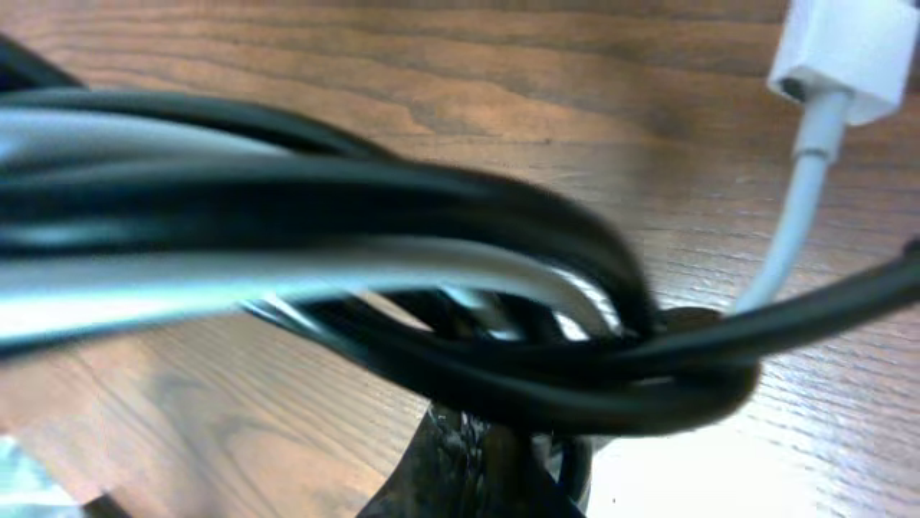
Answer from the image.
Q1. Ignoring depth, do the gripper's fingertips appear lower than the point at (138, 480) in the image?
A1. no

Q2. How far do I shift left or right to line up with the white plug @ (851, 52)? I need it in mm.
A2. right: 90 mm

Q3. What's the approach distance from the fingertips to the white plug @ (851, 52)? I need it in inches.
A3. about 1.8 in

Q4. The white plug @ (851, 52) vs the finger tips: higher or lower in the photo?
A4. higher

